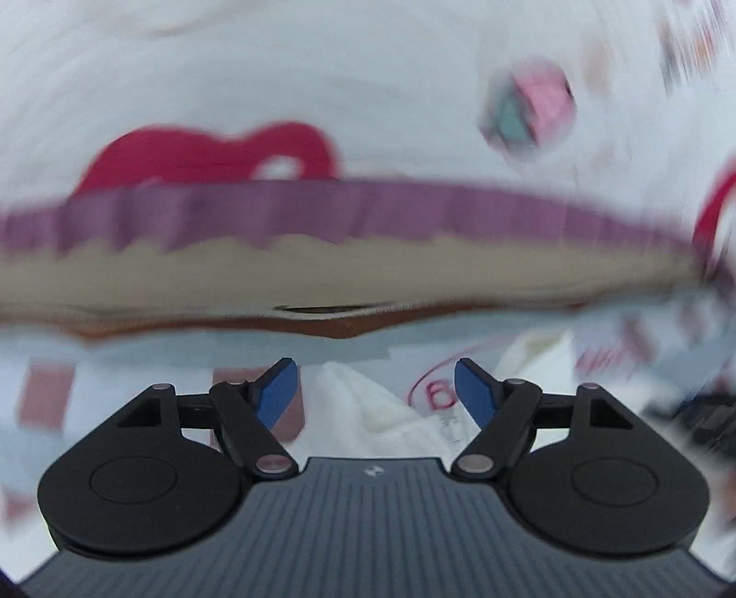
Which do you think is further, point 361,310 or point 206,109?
point 361,310

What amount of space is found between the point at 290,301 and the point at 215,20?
20.9cm

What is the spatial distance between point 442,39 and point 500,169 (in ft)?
0.335

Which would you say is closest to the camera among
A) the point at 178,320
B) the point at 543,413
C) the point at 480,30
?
the point at 543,413

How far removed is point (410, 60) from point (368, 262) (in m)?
0.147

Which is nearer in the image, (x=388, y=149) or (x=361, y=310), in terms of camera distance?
(x=388, y=149)

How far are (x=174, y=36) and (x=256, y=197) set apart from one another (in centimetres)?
11.5

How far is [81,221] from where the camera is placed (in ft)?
0.574

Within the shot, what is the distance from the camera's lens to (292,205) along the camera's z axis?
0.699 ft

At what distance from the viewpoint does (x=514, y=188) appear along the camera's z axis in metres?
0.237

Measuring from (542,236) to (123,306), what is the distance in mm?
362

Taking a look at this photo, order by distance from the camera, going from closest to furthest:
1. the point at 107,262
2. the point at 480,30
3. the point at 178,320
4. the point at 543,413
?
the point at 543,413
the point at 480,30
the point at 107,262
the point at 178,320

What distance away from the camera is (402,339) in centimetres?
29.5

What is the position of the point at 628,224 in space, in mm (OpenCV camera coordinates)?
(266, -68, 286)

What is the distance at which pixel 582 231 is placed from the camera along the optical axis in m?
0.281

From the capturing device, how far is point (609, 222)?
0.917 feet

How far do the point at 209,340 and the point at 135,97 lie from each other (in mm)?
198

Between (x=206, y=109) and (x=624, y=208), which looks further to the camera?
(x=624, y=208)

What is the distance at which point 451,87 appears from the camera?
0.178 m

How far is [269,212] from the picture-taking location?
212mm

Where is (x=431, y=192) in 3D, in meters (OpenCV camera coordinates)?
(0.039, -0.066, 0.228)

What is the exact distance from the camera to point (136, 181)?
17.2 centimetres

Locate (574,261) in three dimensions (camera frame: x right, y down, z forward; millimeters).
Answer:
(204, -28, 309)
